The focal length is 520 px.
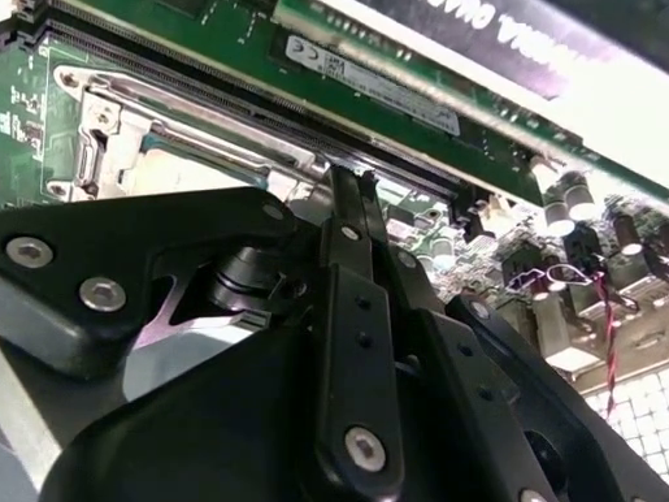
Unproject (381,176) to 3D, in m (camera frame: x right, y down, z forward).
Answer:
(0.015, -0.024, 0.164)

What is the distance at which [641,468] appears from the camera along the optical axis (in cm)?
9.3

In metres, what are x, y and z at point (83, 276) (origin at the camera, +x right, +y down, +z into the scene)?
(-0.036, 0.004, 0.071)

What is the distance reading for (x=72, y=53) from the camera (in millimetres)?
141

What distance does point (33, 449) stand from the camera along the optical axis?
0.065m

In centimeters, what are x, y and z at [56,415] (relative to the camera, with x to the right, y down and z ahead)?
(-3.6, 2.1, 6.4)

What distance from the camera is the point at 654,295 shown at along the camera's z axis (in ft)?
0.611

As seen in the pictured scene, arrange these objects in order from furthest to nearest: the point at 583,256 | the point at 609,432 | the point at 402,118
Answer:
1. the point at 583,256
2. the point at 402,118
3. the point at 609,432

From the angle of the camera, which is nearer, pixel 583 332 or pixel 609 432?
pixel 609 432

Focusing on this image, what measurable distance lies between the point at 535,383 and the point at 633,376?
4.29 inches

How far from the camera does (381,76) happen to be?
0.127 meters

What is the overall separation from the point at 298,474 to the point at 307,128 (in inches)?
4.24

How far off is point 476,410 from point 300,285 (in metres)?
0.044

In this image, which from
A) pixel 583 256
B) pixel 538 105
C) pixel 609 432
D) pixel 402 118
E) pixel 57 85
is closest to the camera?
pixel 538 105

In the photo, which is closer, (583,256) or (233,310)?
(233,310)

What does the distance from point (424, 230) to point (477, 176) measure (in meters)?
0.068

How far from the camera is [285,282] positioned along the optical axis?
0.361 ft

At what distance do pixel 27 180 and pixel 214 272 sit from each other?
0.125 metres

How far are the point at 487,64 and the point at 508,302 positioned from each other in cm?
17.7

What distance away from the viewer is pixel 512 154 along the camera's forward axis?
0.138 meters

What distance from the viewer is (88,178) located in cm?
17.3

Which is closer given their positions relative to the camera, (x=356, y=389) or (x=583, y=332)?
(x=356, y=389)

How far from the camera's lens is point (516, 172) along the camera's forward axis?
13.4 cm
